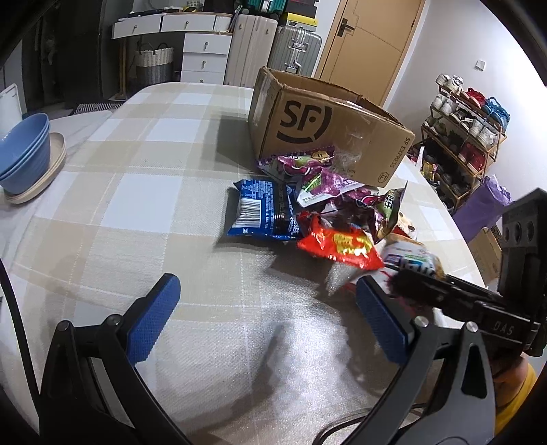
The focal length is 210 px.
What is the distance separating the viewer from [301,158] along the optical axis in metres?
0.246

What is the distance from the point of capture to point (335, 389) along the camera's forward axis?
12.1 cm

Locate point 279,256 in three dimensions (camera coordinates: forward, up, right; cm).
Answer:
(20.0, -3.9, 1.1)

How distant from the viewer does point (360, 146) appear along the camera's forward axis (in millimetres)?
261

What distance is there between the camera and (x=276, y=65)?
4.870ft

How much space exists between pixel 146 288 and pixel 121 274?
29 mm

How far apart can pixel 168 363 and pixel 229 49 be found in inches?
75.99

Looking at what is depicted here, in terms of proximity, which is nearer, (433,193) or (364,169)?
(364,169)

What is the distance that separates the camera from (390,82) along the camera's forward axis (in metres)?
2.134

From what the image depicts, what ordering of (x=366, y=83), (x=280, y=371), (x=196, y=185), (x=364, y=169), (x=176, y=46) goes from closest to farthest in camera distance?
(x=280, y=371), (x=196, y=185), (x=364, y=169), (x=176, y=46), (x=366, y=83)

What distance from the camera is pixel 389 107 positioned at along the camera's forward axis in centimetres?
243.8

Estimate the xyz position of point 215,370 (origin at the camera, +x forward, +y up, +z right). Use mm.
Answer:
(120, -113, -38)

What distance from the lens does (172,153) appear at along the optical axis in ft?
0.898

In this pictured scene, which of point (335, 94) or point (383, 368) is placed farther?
point (335, 94)

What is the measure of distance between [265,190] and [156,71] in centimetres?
203.1

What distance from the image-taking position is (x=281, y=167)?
9.29 inches

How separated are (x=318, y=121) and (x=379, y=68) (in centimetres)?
290.0
